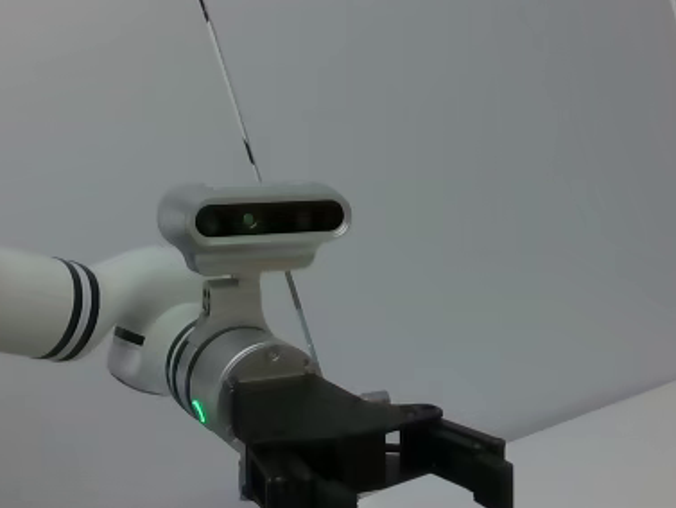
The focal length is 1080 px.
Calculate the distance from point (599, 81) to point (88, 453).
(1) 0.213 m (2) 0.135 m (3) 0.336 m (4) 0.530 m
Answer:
4
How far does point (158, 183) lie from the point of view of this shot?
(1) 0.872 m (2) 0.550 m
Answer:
1
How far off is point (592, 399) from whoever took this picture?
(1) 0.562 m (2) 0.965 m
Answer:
2
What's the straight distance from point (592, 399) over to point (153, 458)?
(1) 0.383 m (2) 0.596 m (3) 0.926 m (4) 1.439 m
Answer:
1
